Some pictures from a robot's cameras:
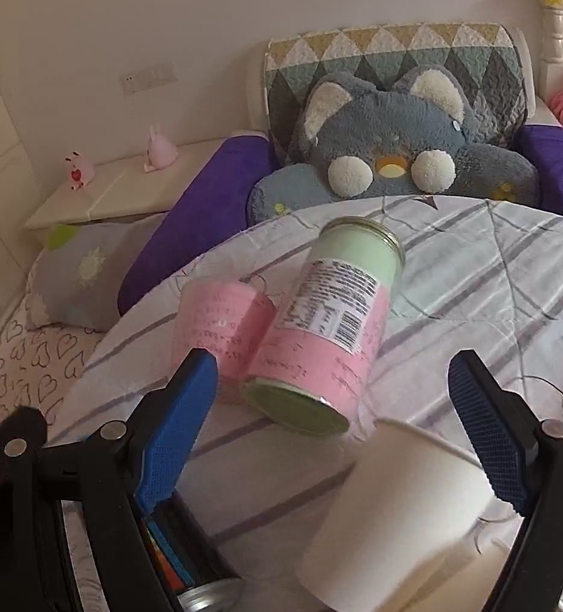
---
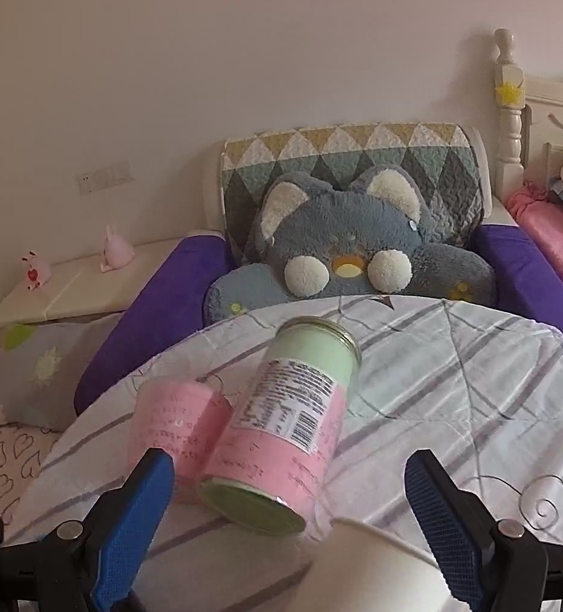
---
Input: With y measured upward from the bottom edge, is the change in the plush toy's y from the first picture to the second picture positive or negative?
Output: Negative
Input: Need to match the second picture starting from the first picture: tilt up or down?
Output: Up
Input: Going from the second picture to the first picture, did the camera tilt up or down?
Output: Down
